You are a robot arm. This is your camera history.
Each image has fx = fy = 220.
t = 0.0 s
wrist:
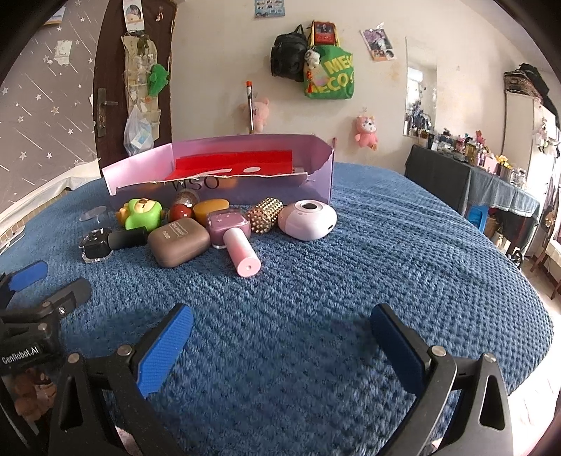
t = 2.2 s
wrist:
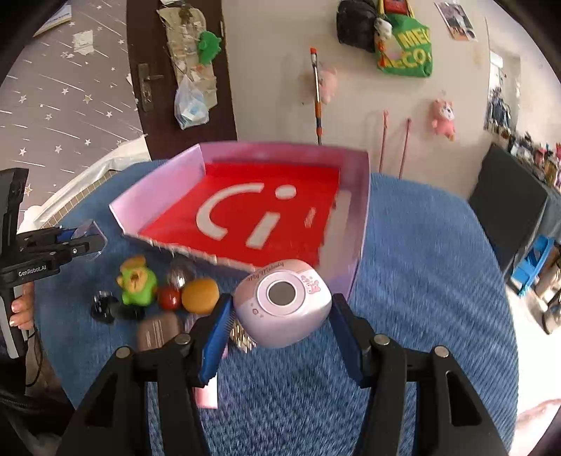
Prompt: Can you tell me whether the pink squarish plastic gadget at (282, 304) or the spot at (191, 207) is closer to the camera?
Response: The pink squarish plastic gadget at (282, 304)

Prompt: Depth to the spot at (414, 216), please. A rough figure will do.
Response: 266 mm

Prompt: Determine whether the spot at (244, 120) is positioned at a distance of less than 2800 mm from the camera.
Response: Yep

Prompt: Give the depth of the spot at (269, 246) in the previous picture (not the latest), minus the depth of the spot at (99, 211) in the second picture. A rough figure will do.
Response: -187 mm

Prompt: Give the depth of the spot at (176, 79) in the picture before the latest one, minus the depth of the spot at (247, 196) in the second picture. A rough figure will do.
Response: 754 mm

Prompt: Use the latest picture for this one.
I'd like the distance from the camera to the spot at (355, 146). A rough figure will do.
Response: 1212 mm

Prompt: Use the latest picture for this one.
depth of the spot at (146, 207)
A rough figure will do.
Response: 285 mm

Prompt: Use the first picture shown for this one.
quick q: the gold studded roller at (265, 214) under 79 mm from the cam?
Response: Nope

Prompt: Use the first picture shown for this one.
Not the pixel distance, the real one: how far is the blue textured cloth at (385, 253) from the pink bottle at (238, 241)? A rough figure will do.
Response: 117 mm

